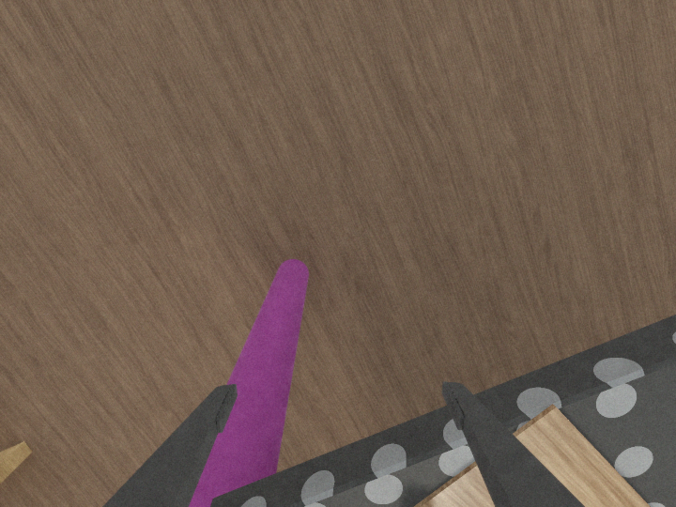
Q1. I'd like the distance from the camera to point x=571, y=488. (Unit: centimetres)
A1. 17.5cm

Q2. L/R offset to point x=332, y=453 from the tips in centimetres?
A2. 0.3cm left

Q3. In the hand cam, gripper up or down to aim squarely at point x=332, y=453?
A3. Down

